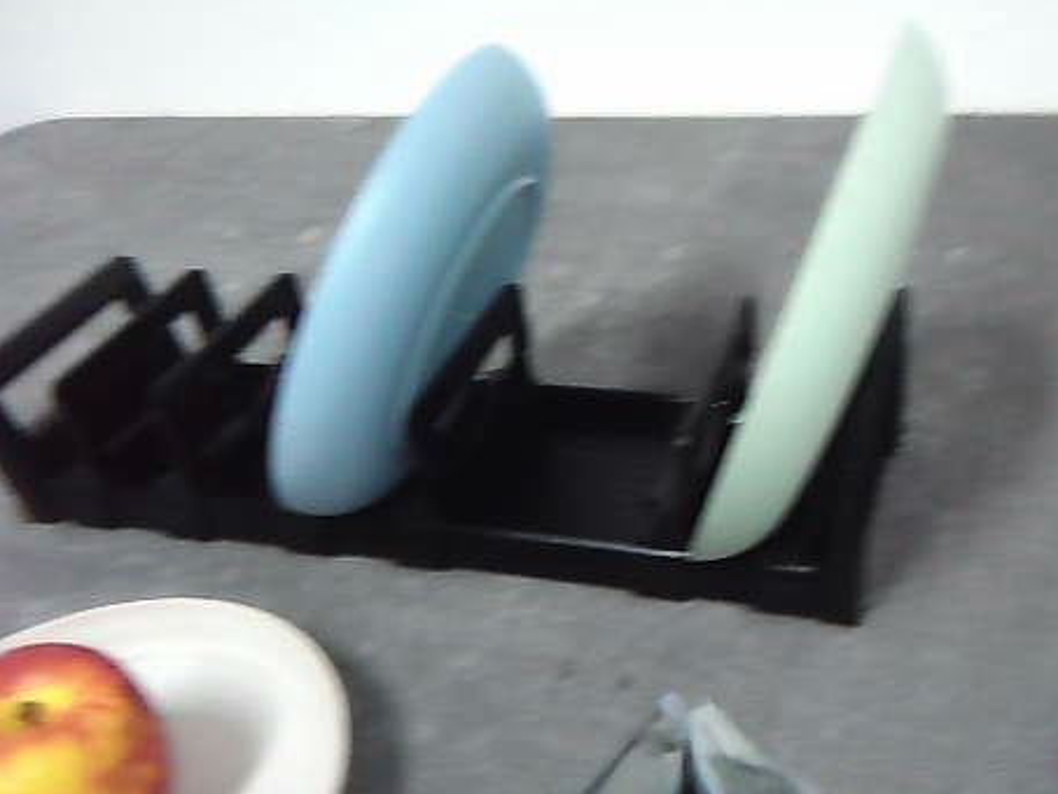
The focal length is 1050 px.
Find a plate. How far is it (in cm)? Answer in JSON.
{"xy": [444, 213], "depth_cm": 34.7}
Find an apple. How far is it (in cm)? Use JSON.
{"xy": [45, 746], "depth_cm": 31.4}
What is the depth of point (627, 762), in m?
0.112
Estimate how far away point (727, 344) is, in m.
0.435
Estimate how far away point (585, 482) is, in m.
0.478
